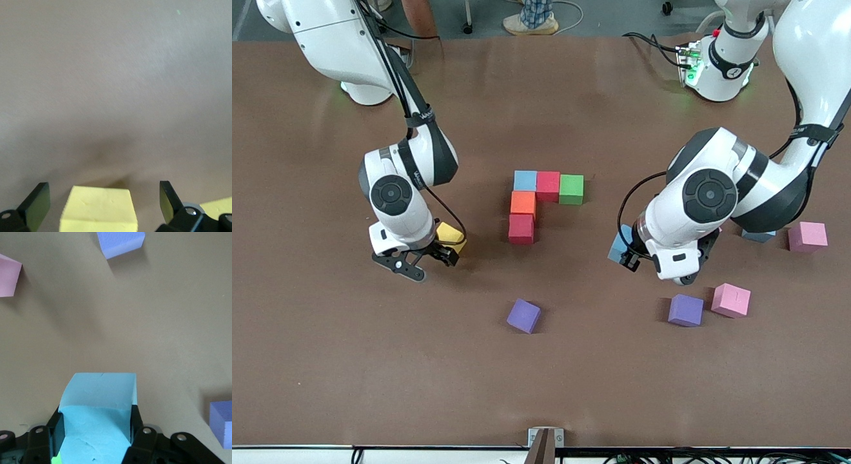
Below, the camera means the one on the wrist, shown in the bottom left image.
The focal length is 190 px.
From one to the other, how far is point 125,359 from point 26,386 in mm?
216

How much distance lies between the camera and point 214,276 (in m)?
0.310

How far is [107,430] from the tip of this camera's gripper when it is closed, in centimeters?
3.0

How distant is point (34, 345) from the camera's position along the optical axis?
358 mm

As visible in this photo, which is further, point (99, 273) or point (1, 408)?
point (1, 408)

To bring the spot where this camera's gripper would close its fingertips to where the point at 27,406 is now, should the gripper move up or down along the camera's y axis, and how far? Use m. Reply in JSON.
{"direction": "down", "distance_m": 0.064}

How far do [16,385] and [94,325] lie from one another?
21.3cm

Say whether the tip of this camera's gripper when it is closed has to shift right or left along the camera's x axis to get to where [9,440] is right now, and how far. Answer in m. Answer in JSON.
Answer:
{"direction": "left", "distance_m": 0.044}

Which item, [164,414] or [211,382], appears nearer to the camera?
[211,382]

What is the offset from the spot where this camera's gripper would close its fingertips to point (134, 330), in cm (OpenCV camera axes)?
(4.8, -9.6, 17.8)

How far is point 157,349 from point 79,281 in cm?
18.4

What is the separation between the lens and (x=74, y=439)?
0.141 metres

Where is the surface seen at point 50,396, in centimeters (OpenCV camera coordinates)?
(-13.8, 10.2, 38.9)

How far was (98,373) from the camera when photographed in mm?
178

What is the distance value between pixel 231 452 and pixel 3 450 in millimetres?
469

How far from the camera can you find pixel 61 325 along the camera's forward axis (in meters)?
0.345

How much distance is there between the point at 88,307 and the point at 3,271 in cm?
14.1

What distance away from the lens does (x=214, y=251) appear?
0.300 m

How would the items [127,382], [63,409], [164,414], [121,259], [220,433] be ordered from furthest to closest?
[164,414] > [220,433] > [121,259] > [127,382] > [63,409]

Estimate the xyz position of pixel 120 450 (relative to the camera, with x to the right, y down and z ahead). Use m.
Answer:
(0.003, 0.077, 0.139)

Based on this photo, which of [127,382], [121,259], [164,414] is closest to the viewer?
[127,382]

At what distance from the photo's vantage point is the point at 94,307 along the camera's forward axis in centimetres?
33.3

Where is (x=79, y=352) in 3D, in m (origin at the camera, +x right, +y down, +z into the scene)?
(-0.070, 0.009, 0.358)

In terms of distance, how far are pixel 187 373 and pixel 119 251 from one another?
0.247 metres

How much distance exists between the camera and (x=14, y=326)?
350 mm

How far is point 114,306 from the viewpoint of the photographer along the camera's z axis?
33.1 centimetres

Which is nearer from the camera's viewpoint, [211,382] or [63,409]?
[63,409]
